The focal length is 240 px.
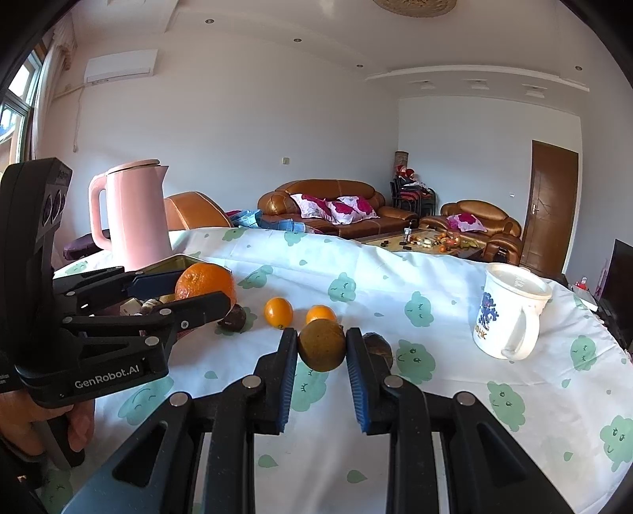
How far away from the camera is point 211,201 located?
1.395 m

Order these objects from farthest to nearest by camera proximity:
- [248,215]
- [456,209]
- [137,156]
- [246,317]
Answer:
[456,209] → [137,156] → [248,215] → [246,317]

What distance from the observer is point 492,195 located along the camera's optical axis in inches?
120.89

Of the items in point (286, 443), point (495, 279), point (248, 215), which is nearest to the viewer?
point (286, 443)

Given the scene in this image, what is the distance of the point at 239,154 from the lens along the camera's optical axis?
7.930 feet

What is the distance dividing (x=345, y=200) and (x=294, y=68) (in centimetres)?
200.6

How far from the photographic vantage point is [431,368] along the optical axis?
22.2cm

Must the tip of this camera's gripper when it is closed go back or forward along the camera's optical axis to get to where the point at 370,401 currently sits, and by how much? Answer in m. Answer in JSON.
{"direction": "back", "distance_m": 0.059}

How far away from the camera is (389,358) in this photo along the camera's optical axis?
215 mm

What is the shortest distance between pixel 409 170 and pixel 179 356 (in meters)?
4.523

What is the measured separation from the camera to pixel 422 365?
0.226 metres

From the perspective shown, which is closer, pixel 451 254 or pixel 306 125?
pixel 451 254

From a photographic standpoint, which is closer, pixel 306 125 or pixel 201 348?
pixel 201 348

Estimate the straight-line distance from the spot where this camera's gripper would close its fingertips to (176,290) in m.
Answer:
0.107

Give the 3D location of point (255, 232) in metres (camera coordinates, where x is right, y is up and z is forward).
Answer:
(-0.129, 0.080, 0.473)

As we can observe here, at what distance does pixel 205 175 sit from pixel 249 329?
99.63 inches

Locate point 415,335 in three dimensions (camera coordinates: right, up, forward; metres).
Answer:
(0.120, -0.079, 0.278)

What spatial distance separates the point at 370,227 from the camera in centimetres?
271.8

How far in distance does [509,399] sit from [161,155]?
2.788 meters

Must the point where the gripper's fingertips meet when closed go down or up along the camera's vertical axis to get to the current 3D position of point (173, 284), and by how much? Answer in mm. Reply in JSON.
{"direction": "up", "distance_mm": 27}

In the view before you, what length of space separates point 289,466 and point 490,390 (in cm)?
20.4

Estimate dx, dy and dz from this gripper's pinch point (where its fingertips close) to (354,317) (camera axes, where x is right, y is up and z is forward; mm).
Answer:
(45, -23, 185)

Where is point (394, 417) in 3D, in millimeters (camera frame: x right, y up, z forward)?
(24, -46, 64)

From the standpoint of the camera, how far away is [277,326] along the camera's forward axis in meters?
0.282

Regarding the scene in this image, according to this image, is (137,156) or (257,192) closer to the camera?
(137,156)

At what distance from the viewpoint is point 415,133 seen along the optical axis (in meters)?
3.768

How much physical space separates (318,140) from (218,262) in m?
3.164
